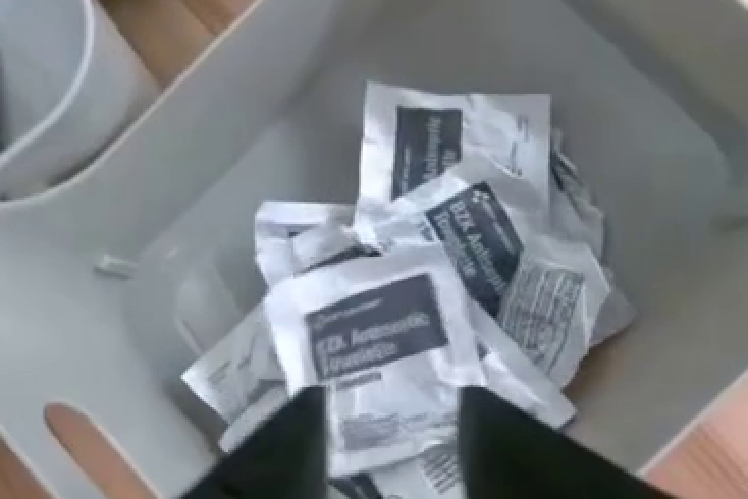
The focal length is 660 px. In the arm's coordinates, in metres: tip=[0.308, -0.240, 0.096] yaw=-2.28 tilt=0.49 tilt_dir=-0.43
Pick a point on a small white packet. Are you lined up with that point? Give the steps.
Small white packet: pixel (429, 131)
Where the gripper would land: (414, 393)
Offset right in the image ≈ 0.004 m
Offset up in the image ≈ 0.075 m
Image right, in the arm's axes = (cos(yaw), sin(yaw)) = (cos(-2.28), sin(-2.28)) = (-0.651, -0.759)
Image up, in the arm's axes = (-sin(yaw), cos(yaw)) = (0.759, -0.651)
Move = offset right × image right + offset up × image up = 0.004 × (-0.651, -0.759) + 0.075 × (0.759, -0.651) = (0.054, -0.052) m
Goal = tip + move = (0.308, -0.240) + (0.054, -0.052) = (0.362, -0.292) m
Distance to move = √(0.054² + (-0.052)²) = 0.075 m
Lined up (within 0.02 m)? 0.075 ≥ 0.02, so no
